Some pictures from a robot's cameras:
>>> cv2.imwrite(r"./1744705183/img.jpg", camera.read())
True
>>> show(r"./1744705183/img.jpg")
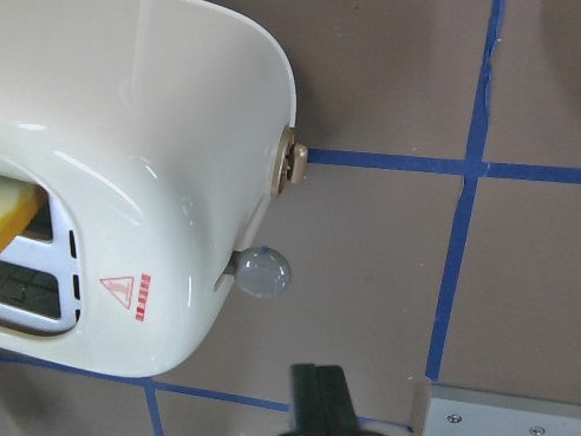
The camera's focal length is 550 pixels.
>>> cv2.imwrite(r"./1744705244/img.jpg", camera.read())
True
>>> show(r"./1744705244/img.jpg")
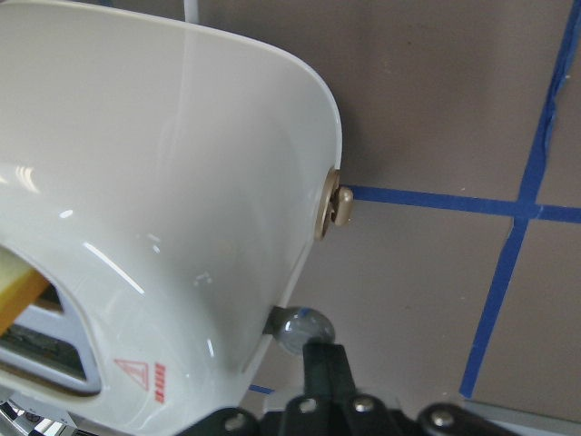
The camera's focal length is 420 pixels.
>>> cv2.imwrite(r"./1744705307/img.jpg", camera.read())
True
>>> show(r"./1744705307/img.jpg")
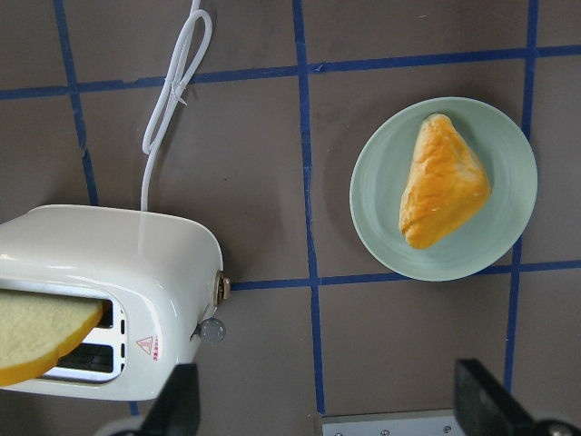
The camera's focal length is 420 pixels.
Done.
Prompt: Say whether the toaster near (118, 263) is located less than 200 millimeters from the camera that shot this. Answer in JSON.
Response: {"estimate": false}

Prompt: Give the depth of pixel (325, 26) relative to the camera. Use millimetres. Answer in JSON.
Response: {"estimate_mm": 431}

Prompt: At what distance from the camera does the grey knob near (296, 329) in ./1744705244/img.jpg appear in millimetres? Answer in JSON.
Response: {"estimate_mm": 160}

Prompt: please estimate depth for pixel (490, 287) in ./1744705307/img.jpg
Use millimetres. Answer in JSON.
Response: {"estimate_mm": 501}

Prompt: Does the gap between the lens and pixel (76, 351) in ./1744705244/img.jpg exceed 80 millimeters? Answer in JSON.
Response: {"estimate": true}

